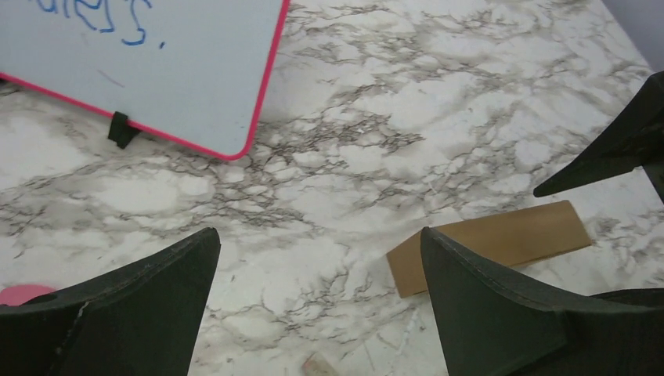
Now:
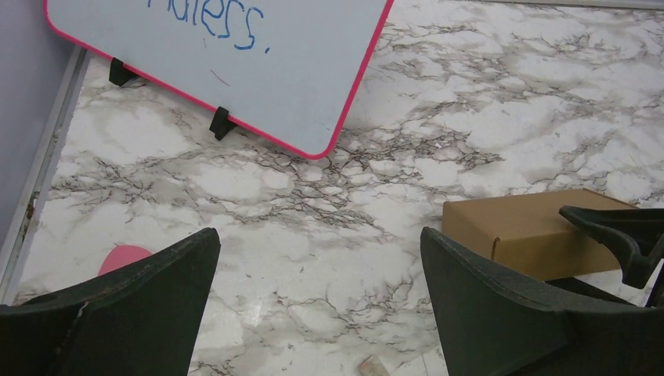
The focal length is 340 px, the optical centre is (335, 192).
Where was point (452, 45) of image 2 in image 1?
[366, 26]
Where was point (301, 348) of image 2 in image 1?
[241, 360]
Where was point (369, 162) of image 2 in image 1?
[293, 155]
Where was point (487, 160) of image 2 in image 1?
[409, 140]
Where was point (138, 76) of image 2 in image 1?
[6, 81]
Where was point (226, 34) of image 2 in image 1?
[110, 28]
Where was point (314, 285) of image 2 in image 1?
[248, 292]
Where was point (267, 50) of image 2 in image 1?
[162, 45]
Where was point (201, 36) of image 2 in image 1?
[79, 31]
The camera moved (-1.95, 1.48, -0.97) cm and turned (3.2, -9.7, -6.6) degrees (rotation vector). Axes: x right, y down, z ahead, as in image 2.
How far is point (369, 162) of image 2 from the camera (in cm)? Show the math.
In image 1: (293, 155)
Lens distortion: small
Corrected for the turn = (293, 155) rotated by (-3.2, 9.7, 6.6) degrees = (354, 173)
Shift in x = 354 - 369 = -15 px
Pixels from centre = 354 - 335 = 19 px
Depth = (focal length · move right - pixels from centre · move ahead) / shift = (340 · (-1.95) - 19 · (-0.97)) / (-15) = (-663 - (-18.43)) / (-15) = -644.57 / (-15) = 43.0 cm
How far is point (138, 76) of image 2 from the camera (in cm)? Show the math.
In image 1: (6, 81)
Lens distortion: small
Corrected for the turn = (6, 81) rotated by (-3.2, 9.7, 6.6) degrees = (118, 86)
Shift in x = 118 - 138 = -20 px
Pixels from centre = 118 - 335 = -217 px
Depth = (focal length · move right - pixels from centre · move ahead) / shift = (340 · (-1.95) - (-217) · (-0.97)) / (-20) = (-663 - 210.49) / (-20) = -873.49 / (-20) = 43.7 cm
